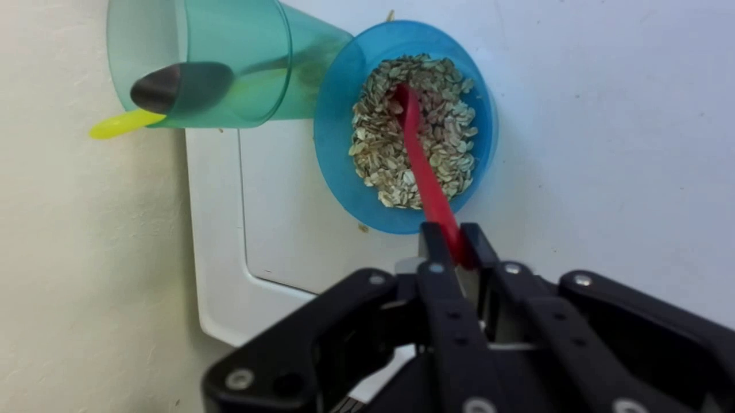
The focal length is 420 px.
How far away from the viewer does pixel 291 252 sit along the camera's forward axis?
0.377 meters

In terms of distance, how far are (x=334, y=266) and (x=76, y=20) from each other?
0.352 m

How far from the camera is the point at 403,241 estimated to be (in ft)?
1.004

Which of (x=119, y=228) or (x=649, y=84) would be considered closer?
(x=649, y=84)

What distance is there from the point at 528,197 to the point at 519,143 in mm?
33

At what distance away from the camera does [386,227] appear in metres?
0.262

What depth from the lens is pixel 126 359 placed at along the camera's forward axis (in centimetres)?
49.0

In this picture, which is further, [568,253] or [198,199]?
[198,199]

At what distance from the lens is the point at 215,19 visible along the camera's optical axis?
0.624 ft

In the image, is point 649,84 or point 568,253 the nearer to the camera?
point 649,84

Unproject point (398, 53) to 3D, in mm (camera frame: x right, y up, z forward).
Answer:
(17, 96, 260)

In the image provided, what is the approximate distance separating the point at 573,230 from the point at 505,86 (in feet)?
0.304

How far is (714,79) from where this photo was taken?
0.197m

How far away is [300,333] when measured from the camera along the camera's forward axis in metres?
0.097

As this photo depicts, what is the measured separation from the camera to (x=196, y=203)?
456mm

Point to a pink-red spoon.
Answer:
[424, 167]

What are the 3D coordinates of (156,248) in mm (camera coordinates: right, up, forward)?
(-256, -49, 504)

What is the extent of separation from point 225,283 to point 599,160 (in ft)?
1.204
